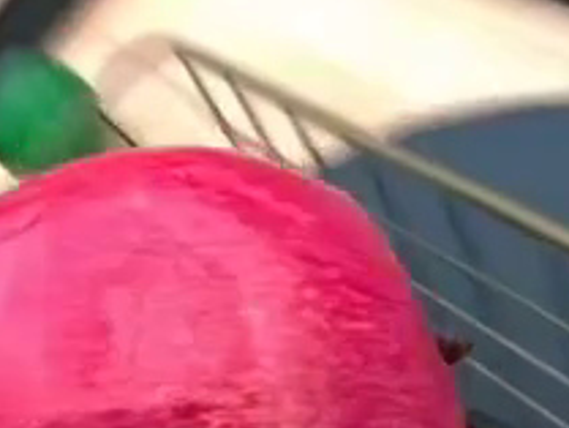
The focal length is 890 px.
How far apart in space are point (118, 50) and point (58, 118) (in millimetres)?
102

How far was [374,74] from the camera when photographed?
0.43m

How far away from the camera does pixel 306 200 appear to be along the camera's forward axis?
100 millimetres

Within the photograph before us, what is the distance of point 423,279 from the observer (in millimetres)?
358

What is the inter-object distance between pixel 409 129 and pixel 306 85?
0.07 m

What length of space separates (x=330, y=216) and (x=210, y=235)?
1.5cm

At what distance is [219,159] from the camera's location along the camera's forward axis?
0.334ft

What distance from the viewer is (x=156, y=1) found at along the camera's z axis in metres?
0.56

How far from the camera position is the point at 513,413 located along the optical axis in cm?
31.4

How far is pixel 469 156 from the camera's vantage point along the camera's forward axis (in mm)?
379

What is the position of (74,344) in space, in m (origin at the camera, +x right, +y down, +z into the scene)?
(-0.020, 0.013, 0.084)

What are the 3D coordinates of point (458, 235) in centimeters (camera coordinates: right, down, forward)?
(6.3, 0.9, 36.1)

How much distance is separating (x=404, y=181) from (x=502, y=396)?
105 mm

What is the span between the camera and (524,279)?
1.106 feet

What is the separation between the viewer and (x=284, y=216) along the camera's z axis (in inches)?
3.76

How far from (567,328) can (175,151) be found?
0.799 ft

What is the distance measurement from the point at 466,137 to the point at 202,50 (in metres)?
0.18

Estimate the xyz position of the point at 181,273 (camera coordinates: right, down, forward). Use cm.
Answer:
(-1.0, 0.6, 8.8)
